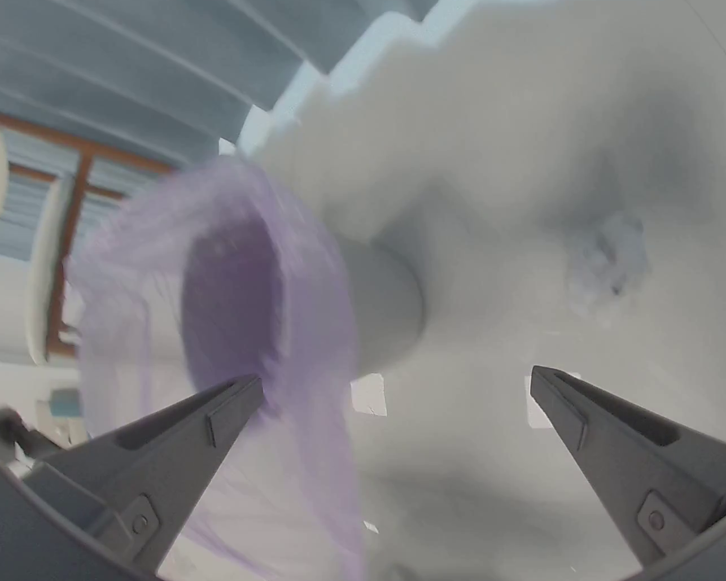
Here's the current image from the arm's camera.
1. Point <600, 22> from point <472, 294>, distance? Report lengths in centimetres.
Around 44.9 centimetres.
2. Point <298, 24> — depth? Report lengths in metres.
About 0.386 metres from the camera.
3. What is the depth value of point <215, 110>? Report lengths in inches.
Around 24.8 inches.
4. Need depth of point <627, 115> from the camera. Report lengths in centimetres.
Around 22.1 centimetres.
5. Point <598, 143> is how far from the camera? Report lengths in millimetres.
250 millimetres.
